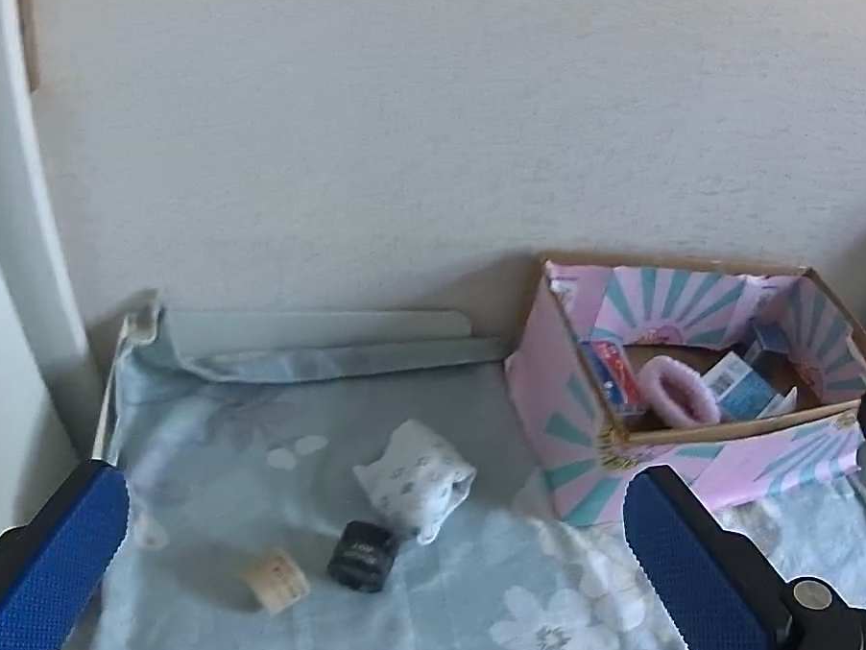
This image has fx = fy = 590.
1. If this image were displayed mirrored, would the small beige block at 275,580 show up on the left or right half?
right
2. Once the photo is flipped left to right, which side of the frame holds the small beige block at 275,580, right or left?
right
